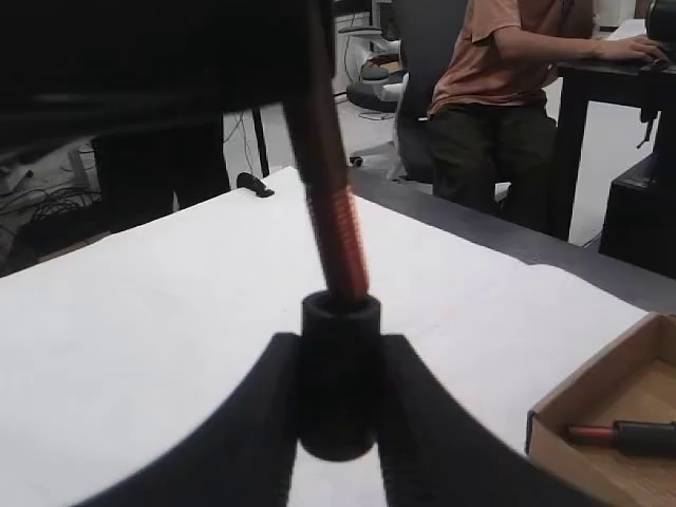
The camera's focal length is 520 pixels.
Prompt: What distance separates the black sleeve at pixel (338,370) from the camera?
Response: About 106 millimetres.

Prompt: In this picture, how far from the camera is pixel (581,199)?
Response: About 2019 millimetres.

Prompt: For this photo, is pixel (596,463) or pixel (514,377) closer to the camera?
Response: Pixel (596,463).

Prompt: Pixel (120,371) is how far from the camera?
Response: About 444 millimetres.

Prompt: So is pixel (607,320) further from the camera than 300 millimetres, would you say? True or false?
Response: True.

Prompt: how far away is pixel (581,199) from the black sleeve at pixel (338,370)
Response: About 2134 millimetres.

